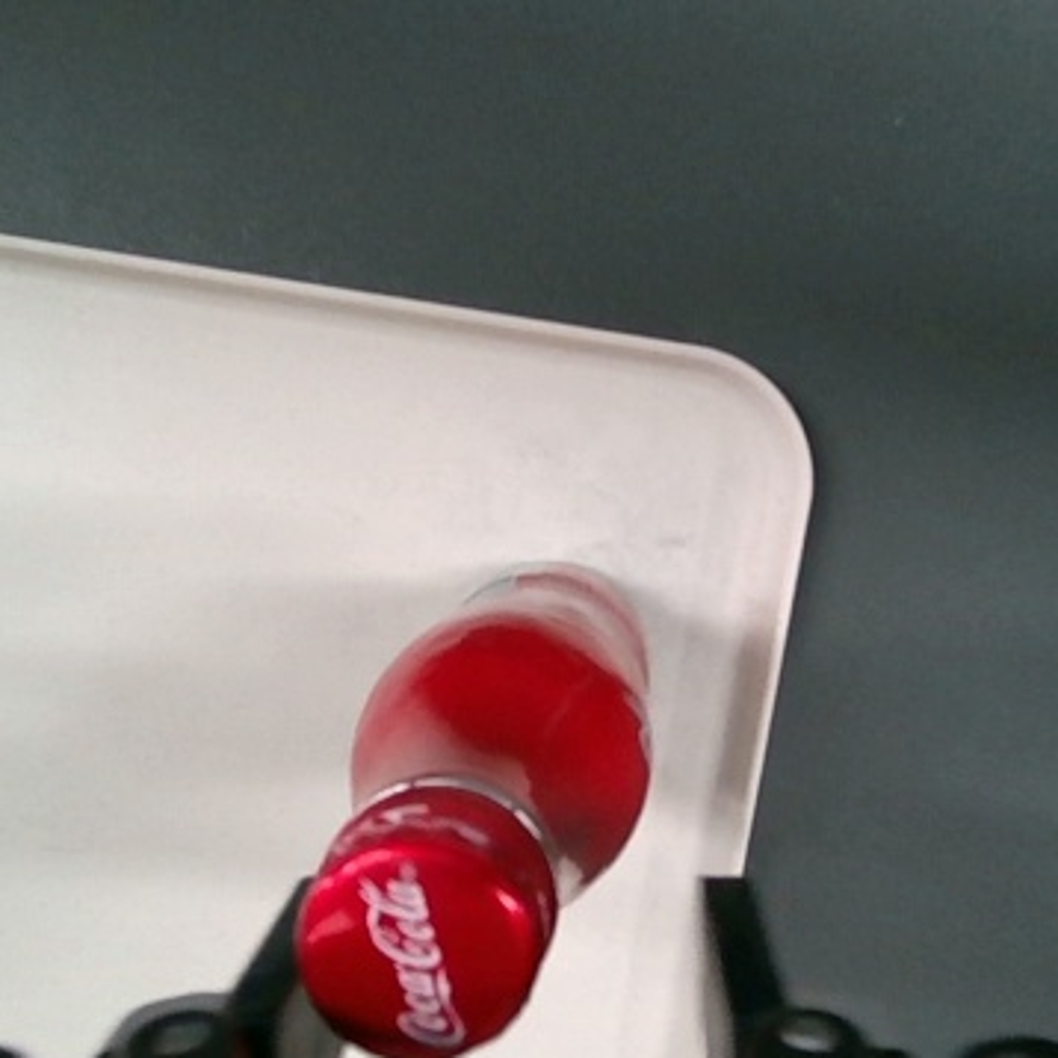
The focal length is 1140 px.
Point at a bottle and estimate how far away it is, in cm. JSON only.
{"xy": [503, 752], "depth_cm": 17.2}
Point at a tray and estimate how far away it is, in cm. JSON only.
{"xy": [31, 551], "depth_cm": 30.3}
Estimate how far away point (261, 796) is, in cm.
31.0
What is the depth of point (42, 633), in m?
0.30
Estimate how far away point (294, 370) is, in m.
0.30
